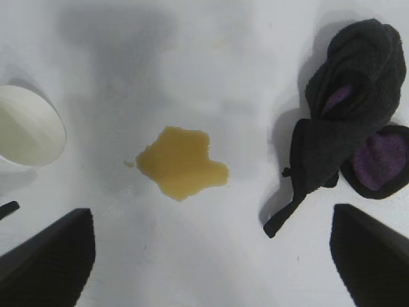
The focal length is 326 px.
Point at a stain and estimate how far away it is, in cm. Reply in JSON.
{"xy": [182, 162], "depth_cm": 27.0}
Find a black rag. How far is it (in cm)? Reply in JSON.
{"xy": [348, 134], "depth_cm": 19.6}
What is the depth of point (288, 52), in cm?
23.7
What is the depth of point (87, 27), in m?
0.280
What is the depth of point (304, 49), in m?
0.234
